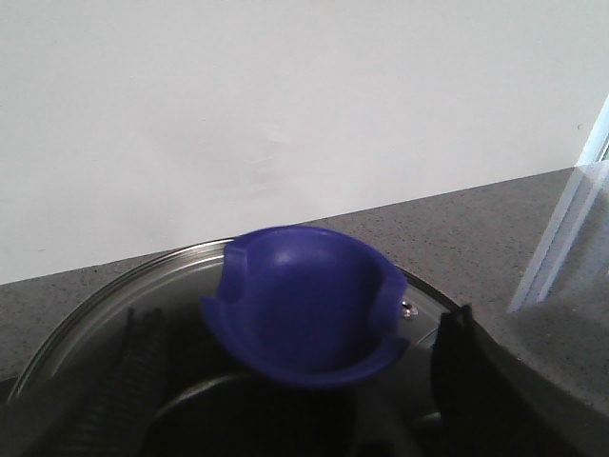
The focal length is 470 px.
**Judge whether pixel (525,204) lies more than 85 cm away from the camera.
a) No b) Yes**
a) No

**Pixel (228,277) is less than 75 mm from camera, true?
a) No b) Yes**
a) No

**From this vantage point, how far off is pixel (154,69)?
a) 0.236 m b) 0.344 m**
b) 0.344 m

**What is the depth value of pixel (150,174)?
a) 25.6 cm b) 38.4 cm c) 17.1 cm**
b) 38.4 cm

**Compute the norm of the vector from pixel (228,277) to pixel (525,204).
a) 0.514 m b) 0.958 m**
a) 0.514 m

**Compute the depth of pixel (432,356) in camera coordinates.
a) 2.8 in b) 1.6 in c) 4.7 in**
c) 4.7 in

